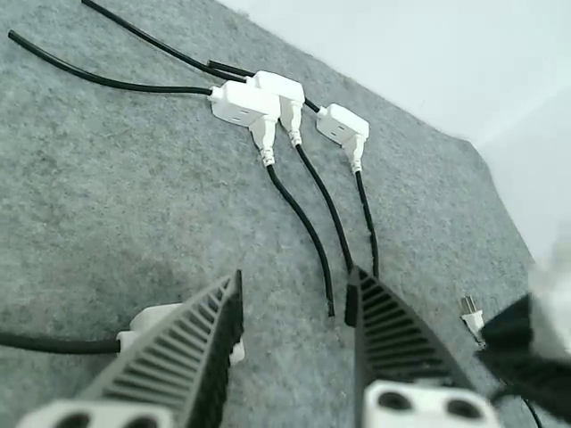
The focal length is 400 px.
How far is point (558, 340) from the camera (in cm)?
12.9
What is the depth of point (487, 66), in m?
0.597
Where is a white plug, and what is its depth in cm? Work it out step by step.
Pixel: (241, 104)
Edges: (242, 126), (274, 94)
Size in the image = √((274 - 242)² + (126 - 94)²) = 45 px
True size ≈ 3.7 cm
Distance = focal length × true size / size in the image = 400 × 3.7 / 45 = 32.9 cm
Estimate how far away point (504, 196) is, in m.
0.696
